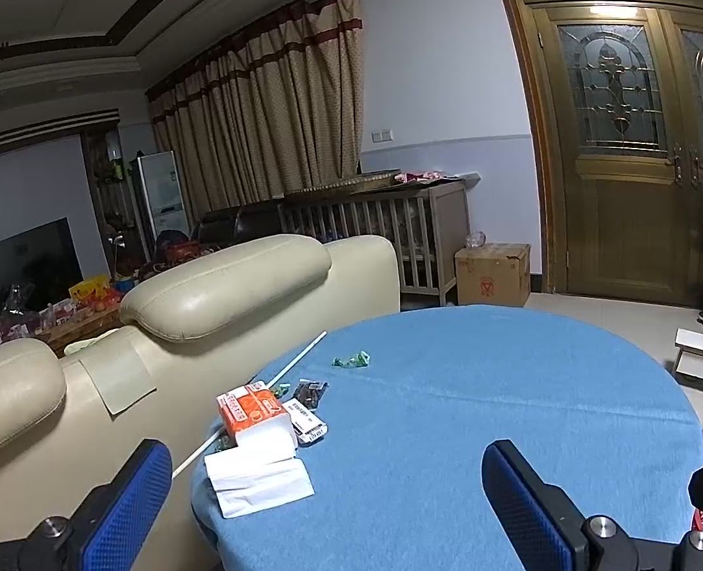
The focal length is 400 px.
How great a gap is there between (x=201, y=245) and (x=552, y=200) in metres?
3.233

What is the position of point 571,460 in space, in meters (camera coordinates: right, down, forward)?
(0.306, 0.226, 0.447)

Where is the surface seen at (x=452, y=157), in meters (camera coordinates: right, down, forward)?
(0.748, -0.955, 2.803)

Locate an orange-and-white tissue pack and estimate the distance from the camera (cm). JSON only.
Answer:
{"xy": [257, 414], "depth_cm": 55.3}

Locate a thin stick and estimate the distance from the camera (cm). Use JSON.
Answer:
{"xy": [286, 368], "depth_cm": 83.5}

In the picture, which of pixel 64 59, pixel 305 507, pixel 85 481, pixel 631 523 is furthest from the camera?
pixel 64 59

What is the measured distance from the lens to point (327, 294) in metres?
1.045

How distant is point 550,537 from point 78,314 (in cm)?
292.9

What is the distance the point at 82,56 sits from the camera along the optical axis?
113.74 inches

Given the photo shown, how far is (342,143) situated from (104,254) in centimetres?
297.9

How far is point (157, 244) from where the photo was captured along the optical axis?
4.069 metres

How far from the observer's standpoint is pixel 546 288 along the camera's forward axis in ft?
8.823

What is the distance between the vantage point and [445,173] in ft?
9.356

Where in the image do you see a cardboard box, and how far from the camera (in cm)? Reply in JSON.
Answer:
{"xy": [494, 274], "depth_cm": 243.8}

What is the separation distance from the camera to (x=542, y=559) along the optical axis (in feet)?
0.223

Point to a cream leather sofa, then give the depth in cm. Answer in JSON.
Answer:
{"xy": [98, 381], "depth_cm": 58.3}

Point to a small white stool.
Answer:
(702, 352)

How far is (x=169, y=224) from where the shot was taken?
4.353 metres

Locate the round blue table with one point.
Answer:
(487, 440)

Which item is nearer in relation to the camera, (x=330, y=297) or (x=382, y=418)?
(x=382, y=418)

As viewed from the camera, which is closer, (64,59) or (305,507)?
(305,507)

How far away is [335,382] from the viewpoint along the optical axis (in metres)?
0.754

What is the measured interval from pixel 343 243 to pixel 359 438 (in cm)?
73.6
